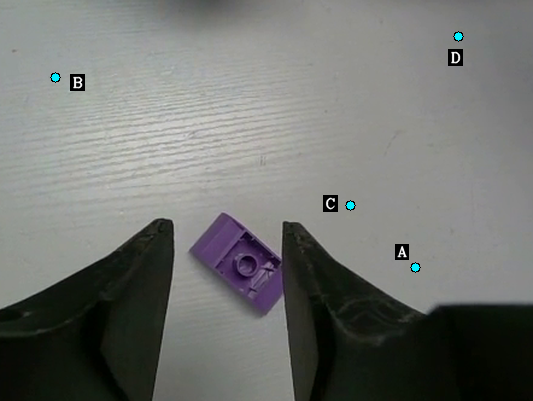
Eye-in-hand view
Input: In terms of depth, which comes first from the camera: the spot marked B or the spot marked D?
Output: the spot marked B
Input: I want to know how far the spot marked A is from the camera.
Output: around 33.3 cm
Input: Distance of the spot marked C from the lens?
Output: around 32.7 cm
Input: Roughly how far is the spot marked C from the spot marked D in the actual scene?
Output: around 15.9 cm
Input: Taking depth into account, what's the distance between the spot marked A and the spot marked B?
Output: around 27.1 cm
